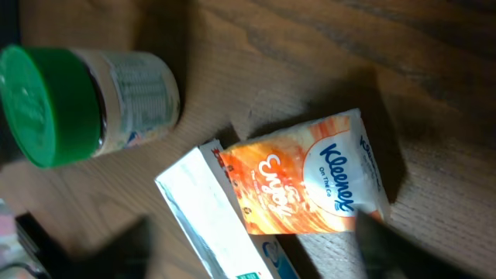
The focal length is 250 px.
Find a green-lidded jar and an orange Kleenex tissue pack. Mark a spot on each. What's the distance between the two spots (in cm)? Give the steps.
Green-lidded jar: pixel (70, 101), depth ≈ 12.7 cm
Orange Kleenex tissue pack: pixel (311, 182), depth ≈ 11.0 cm
Difference across the image ≈ 12.4 cm
Depth difference = 12.7 - 11.0 = 1.7 cm
Straight-line distance = √(difference across the image² + depth difference²) = √(12.4² + 1.7²) = 12.5 cm
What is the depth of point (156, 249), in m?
0.253
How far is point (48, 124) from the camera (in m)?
0.129
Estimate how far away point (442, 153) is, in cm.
10.7
